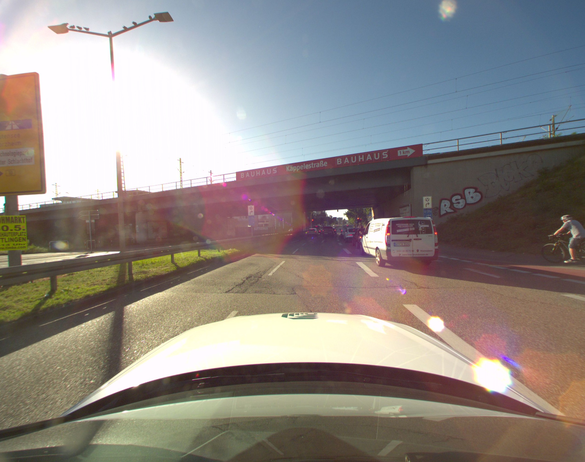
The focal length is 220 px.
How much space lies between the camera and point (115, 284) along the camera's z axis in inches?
209

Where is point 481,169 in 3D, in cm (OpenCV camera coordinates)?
(1386, -448, 1639)

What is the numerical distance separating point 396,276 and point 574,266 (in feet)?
18.6

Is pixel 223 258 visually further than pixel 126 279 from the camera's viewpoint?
Yes

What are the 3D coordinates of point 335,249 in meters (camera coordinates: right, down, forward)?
(2.44, 1.25, 13.86)

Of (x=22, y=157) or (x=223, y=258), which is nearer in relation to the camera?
(x=22, y=157)

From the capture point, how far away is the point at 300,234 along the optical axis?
39.6 metres

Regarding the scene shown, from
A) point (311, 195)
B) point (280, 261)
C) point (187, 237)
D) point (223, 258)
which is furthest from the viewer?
point (187, 237)

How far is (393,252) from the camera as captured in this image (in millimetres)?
7682

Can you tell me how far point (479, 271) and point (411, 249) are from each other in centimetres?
192

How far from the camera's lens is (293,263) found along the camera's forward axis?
29.4 feet

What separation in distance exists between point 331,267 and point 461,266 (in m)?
4.43

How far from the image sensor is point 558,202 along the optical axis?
1065 cm

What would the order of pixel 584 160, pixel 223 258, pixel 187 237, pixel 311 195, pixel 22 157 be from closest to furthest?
pixel 22 157, pixel 223 258, pixel 584 160, pixel 311 195, pixel 187 237

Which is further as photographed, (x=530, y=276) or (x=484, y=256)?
(x=484, y=256)

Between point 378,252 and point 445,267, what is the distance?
2.21 metres

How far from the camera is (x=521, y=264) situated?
7394 mm

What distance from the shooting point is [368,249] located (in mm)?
10333

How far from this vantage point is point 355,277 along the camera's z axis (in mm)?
6376

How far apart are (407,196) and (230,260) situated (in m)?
17.3

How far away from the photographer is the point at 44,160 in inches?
223

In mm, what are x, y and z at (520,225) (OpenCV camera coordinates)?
(11375, -214, 11131)

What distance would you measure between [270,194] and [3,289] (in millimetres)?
20890
